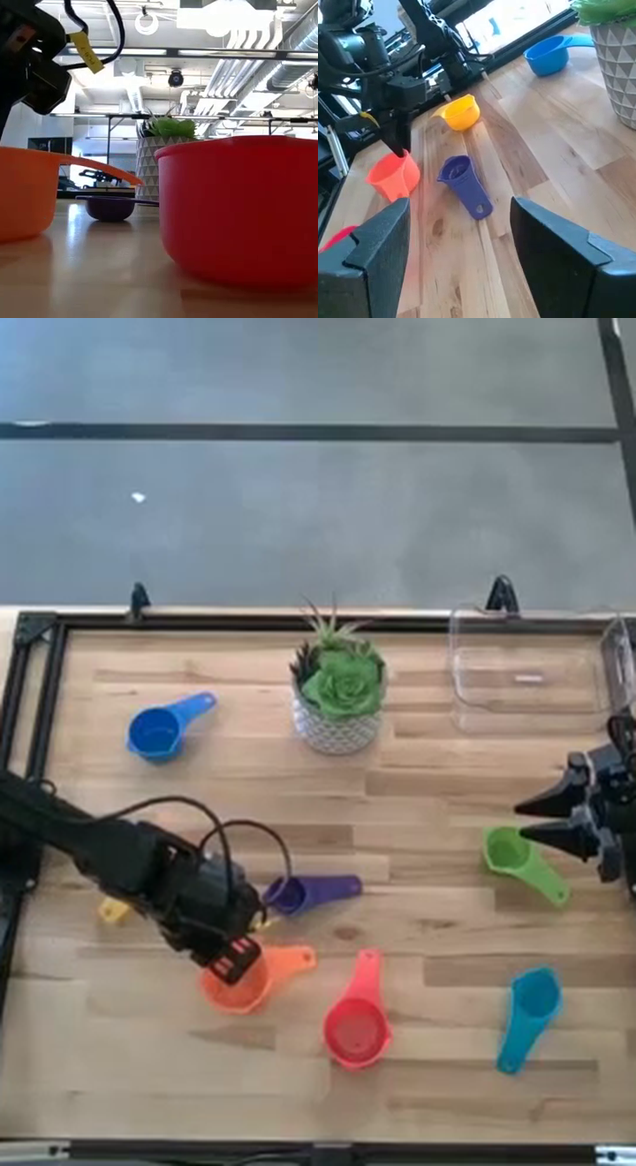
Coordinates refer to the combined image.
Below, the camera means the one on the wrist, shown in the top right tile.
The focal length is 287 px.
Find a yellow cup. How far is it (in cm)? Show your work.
Pixel: (460, 112)
Opposite edges: (445, 122), (478, 105)
Span in the image = √((478 - 445)² + (122 - 105)²) = 37 px
Real span ≈ 7.1 cm
Distance = focal length · real span / span in the image = 287 · 7.1 / 37 = 55.1 cm
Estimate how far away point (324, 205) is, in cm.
303.4
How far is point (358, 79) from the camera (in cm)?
41.4
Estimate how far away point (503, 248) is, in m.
0.299
